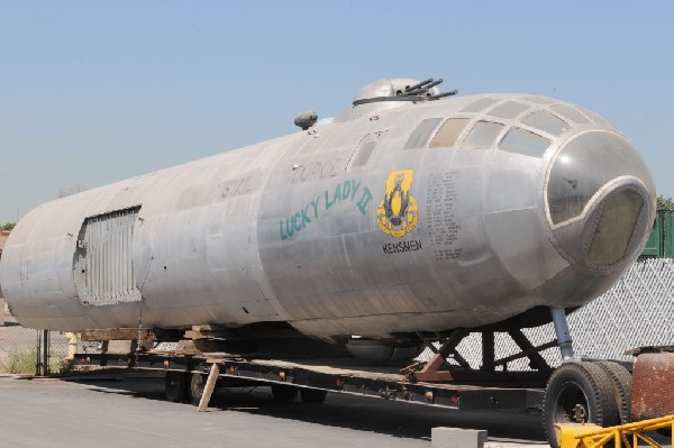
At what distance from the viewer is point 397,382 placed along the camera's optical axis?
1360cm

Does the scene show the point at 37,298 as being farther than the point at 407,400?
Yes

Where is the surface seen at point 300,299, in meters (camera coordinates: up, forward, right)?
(-1.08, 15.51, -0.52)

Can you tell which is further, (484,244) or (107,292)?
(107,292)

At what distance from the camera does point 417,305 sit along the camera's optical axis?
1380 centimetres

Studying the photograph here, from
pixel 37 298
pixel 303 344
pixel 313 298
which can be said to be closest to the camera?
pixel 313 298

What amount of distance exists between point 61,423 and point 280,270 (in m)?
3.94

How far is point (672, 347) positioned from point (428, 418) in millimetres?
6413

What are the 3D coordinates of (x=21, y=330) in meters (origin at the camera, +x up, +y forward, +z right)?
(-4.76, 48.25, -14.05)

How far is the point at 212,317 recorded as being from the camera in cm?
1817

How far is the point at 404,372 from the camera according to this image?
13688 millimetres

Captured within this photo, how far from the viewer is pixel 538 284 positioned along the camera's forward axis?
12.6 m

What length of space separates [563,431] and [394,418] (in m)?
6.87

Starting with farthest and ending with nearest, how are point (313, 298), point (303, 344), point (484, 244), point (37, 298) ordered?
point (37, 298) → point (303, 344) → point (313, 298) → point (484, 244)

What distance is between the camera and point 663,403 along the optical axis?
10.3m

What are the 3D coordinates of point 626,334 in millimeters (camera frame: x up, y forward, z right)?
(-2166, 21297, 5692)

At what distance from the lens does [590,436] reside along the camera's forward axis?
983 centimetres

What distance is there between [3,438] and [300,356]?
17.5 feet

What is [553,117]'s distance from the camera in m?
13.0

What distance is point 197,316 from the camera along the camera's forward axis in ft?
60.8

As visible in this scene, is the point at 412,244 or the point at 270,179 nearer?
the point at 412,244

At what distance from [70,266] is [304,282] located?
8221 millimetres

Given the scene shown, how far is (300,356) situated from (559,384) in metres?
6.76
